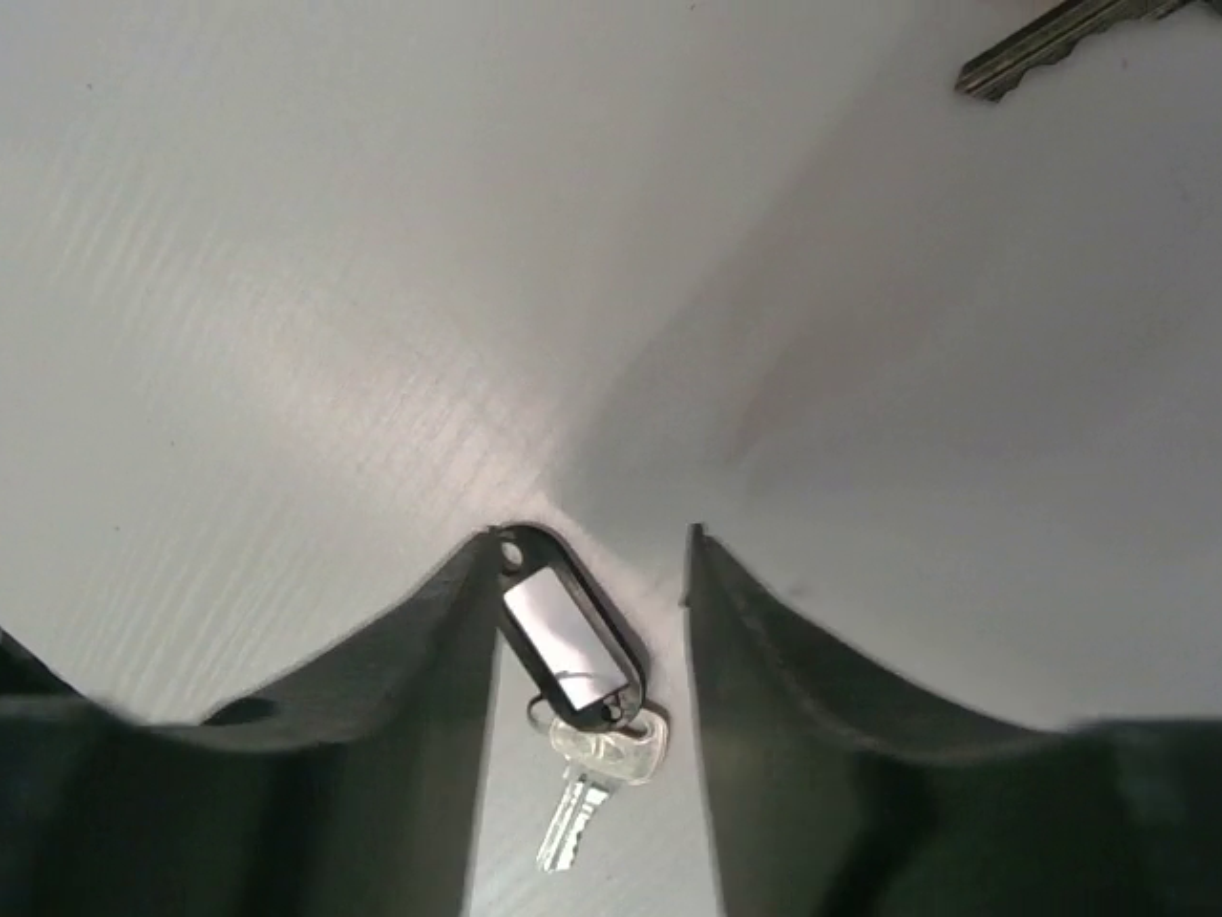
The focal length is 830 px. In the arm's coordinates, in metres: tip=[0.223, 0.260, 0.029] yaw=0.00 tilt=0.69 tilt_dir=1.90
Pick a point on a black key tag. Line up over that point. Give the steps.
Black key tag: at (562, 625)
Spot straight below the gripper: (616, 520)
Gap right in the picture ≈ -0.011 m
Gap up in the picture ≈ -0.024 m
Picture right, in the arm's axes = (cos(yaw), sin(yaw)) = (cos(0.00), sin(0.00)) = (1.000, 0.000)
Picture up, in the arm's axes = (-sin(yaw), cos(yaw)) = (0.000, 1.000)
Move = gap right * picture right + gap up * picture up = -0.011 * (1.000, 0.000) + (-0.024) * (0.000, 1.000) = (-0.011, -0.024) m
New position = tip + move = (0.223, 0.260) + (-0.011, -0.024) = (0.212, 0.236) m
Length of the move = sqrt((-0.011)^2 + (-0.024)^2) = 0.026 m
Lined up to begin with (within 0.02 m)? 0.026 >= 0.02, so no
